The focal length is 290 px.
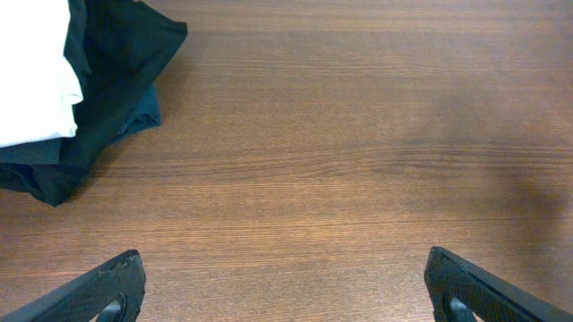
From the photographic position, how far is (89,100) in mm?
335

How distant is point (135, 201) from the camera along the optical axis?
0.33 m

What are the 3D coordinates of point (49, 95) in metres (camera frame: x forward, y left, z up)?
(0.272, 0.226, 0.063)

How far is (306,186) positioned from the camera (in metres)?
0.35

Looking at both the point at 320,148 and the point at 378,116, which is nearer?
the point at 320,148

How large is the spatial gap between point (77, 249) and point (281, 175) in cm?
23.3

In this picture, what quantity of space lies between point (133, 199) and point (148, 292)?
0.347ft

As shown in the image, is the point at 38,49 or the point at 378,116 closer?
the point at 38,49

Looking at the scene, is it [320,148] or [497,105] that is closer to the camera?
[320,148]

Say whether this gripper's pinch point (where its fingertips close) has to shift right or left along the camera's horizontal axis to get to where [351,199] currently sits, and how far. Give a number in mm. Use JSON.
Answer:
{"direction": "right", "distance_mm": 77}

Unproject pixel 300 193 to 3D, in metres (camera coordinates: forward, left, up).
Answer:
(0.350, -0.015, -0.038)

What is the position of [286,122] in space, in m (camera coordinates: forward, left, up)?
(0.398, 0.003, 0.053)

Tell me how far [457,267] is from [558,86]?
0.57 meters

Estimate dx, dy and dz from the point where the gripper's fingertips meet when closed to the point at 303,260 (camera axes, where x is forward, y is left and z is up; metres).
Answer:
(0.218, -0.017, -0.073)

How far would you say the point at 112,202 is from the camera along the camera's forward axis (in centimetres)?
32.9

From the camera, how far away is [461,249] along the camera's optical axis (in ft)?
1.08

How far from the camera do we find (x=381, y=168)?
14.70 inches

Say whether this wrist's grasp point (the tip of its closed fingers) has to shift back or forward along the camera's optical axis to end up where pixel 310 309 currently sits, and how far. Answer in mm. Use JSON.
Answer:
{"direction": "forward", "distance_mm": 196}

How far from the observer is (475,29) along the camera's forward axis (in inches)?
20.66

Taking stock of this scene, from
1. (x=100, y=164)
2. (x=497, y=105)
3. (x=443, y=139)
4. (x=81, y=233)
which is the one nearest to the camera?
(x=81, y=233)

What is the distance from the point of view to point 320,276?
0.31 meters

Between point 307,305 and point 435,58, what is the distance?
43.2 cm

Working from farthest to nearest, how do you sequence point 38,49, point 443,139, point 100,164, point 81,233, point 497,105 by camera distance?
point 497,105 > point 443,139 > point 100,164 > point 81,233 > point 38,49

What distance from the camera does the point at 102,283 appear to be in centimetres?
7.4

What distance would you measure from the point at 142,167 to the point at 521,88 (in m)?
0.57

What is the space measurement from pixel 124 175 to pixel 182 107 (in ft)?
0.38

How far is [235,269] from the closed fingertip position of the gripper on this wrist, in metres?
0.23
